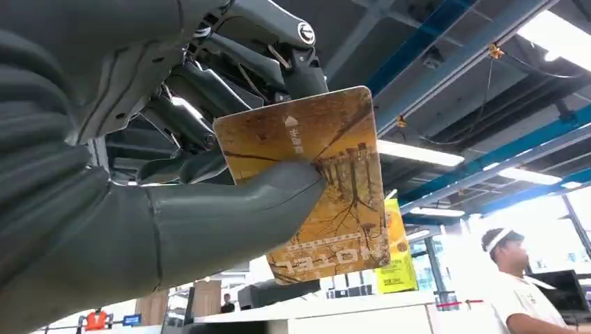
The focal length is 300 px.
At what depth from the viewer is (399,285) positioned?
39.4 centimetres

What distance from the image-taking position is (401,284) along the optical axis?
39.5 centimetres

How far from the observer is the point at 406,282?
0.398m
